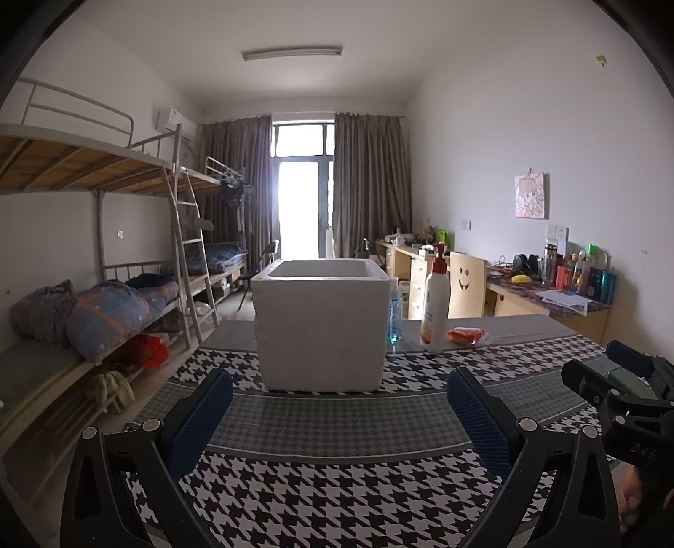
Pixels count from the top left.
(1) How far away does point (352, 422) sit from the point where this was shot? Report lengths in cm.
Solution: 28
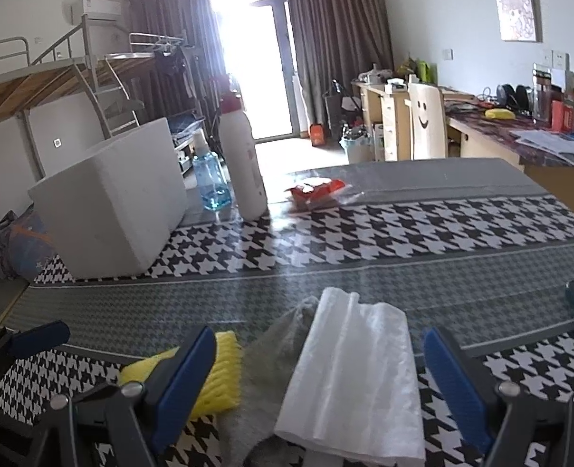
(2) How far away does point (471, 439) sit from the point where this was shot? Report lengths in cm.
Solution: 5
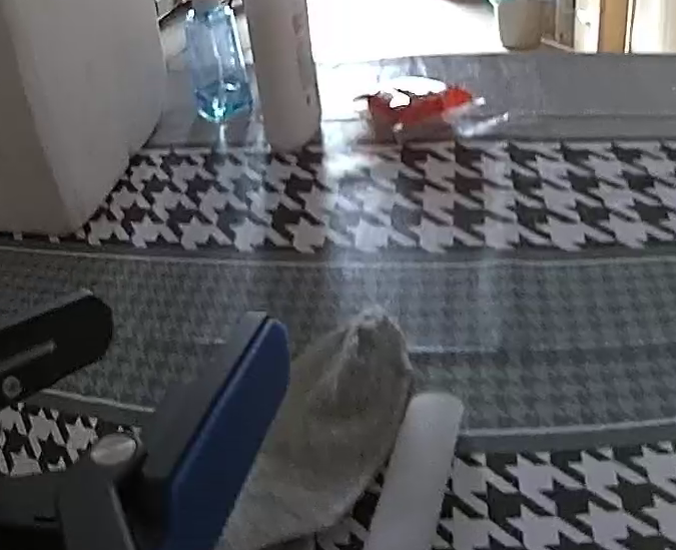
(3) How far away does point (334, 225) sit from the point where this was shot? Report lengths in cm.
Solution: 35
